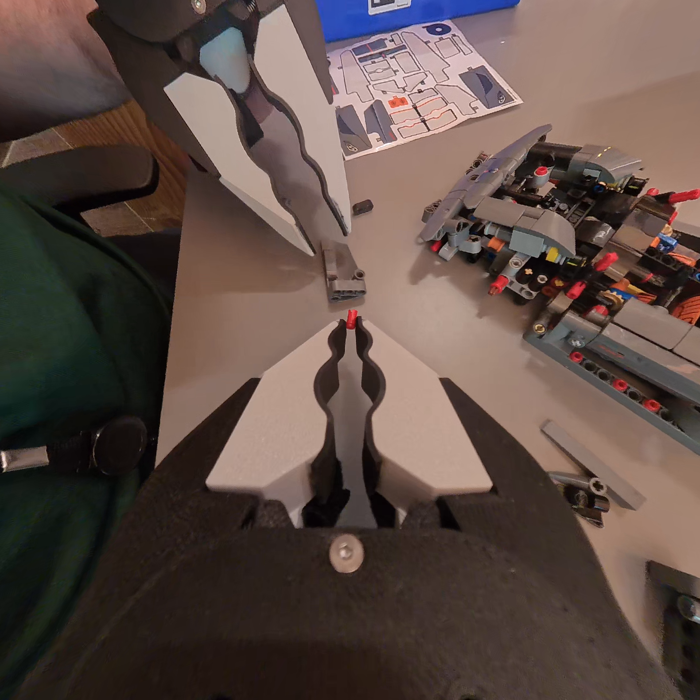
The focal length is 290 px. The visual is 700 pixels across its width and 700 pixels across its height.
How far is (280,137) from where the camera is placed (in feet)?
0.845

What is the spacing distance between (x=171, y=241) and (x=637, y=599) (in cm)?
48.0

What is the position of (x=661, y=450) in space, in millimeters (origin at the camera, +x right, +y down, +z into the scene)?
(160, 52, 151)

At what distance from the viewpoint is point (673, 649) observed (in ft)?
0.398

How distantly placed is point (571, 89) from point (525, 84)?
3.7cm

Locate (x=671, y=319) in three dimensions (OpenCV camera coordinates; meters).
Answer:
(0.141, -0.013, 0.129)

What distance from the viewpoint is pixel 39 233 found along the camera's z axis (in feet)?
0.561

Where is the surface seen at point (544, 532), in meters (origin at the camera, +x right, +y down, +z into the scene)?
(0.037, 0.035, 0.056)

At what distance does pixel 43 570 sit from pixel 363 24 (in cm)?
47.3

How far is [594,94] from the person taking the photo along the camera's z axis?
0.242 m

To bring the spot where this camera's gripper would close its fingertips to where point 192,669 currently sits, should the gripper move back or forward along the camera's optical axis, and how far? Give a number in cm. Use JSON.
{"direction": "back", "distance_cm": 11.4}

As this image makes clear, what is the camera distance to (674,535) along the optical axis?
0.139 meters

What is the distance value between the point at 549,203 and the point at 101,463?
28.4 centimetres

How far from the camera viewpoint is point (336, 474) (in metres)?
0.162

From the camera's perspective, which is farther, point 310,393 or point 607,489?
point 607,489

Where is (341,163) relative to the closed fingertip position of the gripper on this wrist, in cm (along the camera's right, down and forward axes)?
(-0.5, -9.0, 1.2)

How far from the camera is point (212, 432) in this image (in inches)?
2.97

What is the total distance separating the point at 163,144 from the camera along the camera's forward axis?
48.3 centimetres

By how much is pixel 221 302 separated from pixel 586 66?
36.5cm

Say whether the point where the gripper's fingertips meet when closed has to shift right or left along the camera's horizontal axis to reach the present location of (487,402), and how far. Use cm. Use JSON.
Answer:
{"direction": "right", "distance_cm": 7.8}

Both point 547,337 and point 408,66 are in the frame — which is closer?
point 547,337

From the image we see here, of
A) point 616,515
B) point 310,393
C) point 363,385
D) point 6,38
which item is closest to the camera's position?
point 310,393

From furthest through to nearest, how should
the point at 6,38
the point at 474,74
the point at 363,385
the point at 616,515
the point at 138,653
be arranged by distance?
1. the point at 474,74
2. the point at 6,38
3. the point at 616,515
4. the point at 363,385
5. the point at 138,653

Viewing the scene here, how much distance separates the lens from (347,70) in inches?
10.98

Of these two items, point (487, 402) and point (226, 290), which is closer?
point (487, 402)

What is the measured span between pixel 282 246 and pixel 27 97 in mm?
202

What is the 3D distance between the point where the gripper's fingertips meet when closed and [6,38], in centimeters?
27.3
